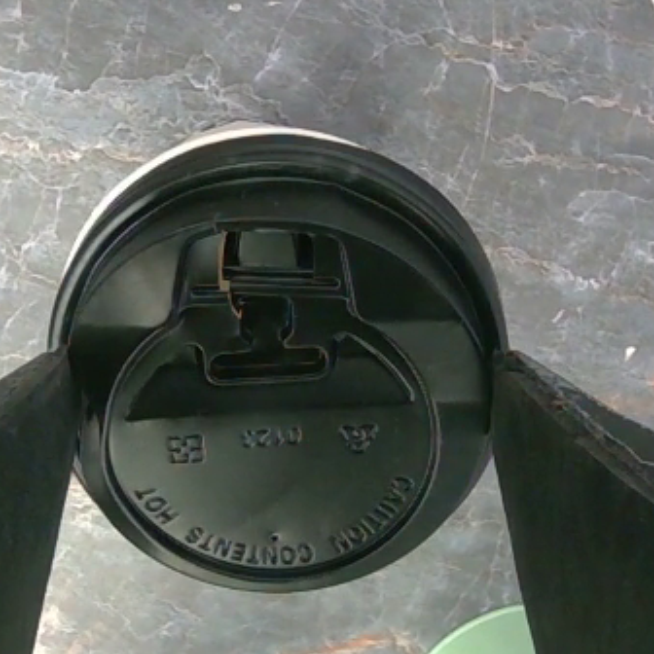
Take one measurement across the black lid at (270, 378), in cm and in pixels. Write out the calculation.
True size ~ 8.4 cm
Edges: (243, 586), (304, 133)
Size in pixels = sqrt((304 - 243)**2 + (586 - 133)**2) = 457 px
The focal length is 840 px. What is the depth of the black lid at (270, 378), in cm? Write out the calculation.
Depth = focal length * true size / size in pixels = 840 * 8.4 / 457 = 15.4 cm
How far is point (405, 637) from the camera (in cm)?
34.4
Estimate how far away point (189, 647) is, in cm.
33.6
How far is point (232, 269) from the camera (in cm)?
14.1
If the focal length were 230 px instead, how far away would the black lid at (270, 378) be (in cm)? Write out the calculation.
Depth = focal length * true size / size in pixels = 230 * 8.4 / 457 = 4.2 cm
